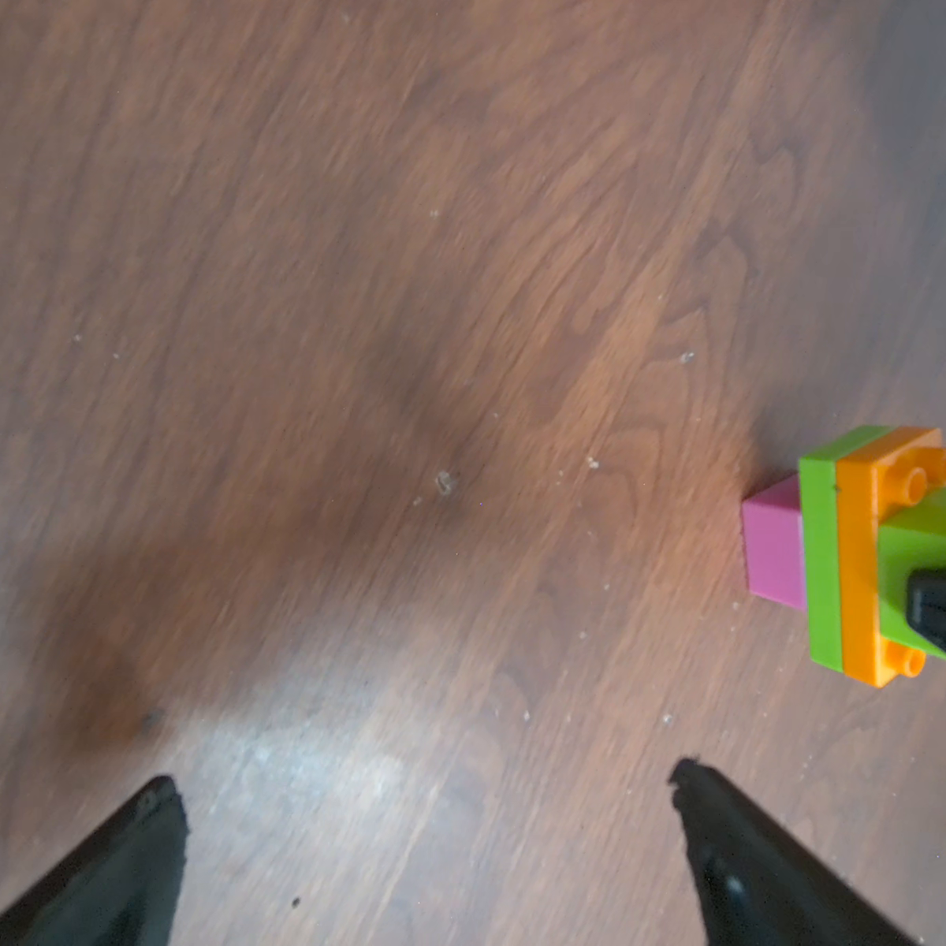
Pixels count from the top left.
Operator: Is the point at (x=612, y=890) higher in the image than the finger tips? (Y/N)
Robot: N.
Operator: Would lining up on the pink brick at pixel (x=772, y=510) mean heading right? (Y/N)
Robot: Y
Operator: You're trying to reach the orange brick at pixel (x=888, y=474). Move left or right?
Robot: Right, as far as I can tell.
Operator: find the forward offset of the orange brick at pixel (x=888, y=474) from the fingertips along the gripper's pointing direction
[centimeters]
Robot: Something like 6.4 cm.
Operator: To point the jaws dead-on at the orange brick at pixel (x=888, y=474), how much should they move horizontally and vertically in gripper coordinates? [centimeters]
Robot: It's 11.9 cm to the right and 2.8 cm up in the gripper's frame.
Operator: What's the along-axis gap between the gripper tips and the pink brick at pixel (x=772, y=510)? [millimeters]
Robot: I'd say 82 mm.
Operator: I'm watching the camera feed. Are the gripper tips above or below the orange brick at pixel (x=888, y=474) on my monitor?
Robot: In the image, the gripper tips are below the orange brick at pixel (x=888, y=474).
